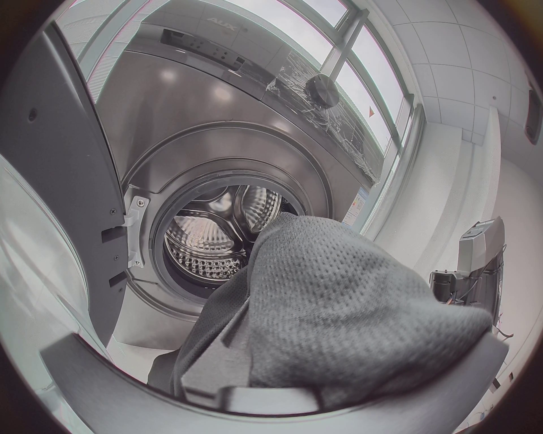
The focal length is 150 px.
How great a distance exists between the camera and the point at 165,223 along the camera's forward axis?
19.2 centimetres

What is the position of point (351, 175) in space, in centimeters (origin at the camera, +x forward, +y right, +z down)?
(30.6, 18.7, -9.4)

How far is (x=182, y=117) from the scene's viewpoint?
14.4 cm

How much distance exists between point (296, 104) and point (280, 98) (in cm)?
2.6

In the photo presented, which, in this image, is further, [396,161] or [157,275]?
[396,161]

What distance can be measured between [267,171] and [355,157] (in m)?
0.203

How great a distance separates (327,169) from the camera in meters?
0.270

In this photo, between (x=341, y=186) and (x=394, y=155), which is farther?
(x=394, y=155)

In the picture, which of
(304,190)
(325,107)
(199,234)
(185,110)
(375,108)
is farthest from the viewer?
(375,108)

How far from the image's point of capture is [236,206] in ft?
1.762

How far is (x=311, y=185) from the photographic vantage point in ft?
0.915

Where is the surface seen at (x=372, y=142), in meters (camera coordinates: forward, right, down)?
(0.294, 0.251, -0.184)

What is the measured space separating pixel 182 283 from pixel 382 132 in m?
2.275

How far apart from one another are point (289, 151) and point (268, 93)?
0.096 meters

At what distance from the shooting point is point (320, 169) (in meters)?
0.265

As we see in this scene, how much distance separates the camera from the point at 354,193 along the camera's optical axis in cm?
34.0

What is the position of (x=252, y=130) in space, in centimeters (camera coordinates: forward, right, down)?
(19.1, -2.7, -12.3)

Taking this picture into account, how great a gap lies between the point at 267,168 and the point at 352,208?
268 millimetres

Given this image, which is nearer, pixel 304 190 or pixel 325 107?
pixel 325 107

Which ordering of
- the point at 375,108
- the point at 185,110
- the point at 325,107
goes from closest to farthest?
1. the point at 185,110
2. the point at 325,107
3. the point at 375,108

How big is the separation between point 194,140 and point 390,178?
236.8cm

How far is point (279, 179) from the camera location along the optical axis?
0.244 m

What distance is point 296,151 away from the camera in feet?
0.765
